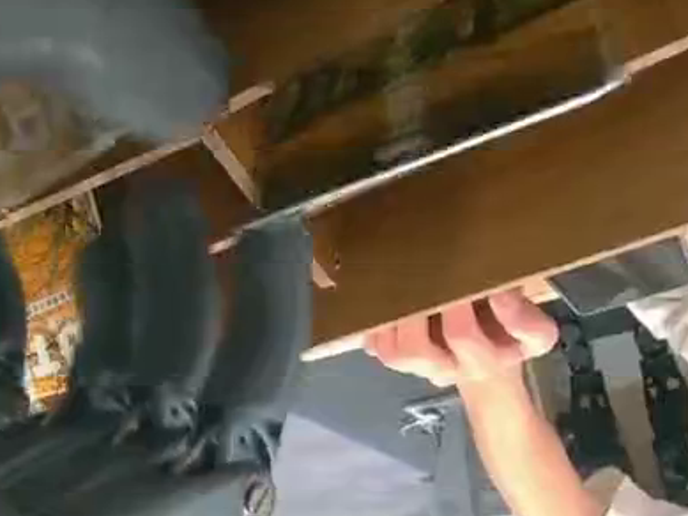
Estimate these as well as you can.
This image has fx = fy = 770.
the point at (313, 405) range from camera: 3270 millimetres
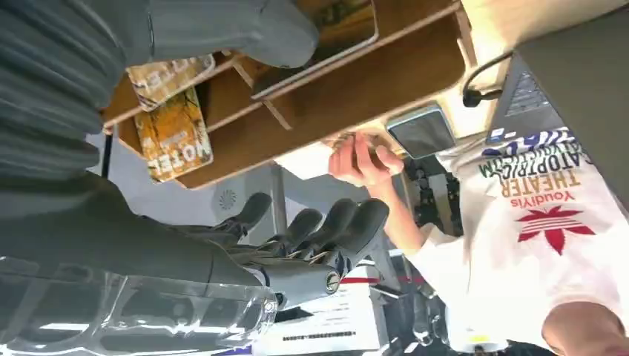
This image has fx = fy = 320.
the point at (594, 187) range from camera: 694 millimetres
